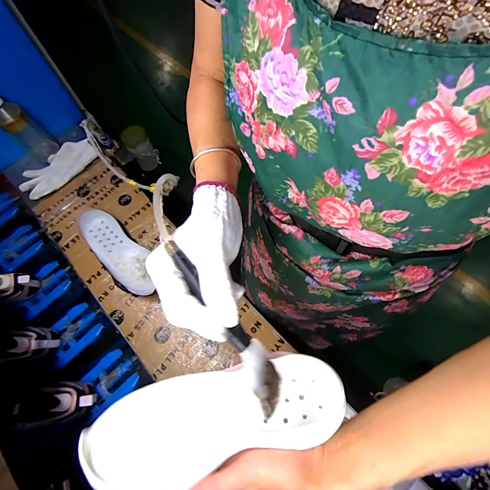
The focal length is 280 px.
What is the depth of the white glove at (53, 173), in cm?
72.0
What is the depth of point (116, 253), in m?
0.59
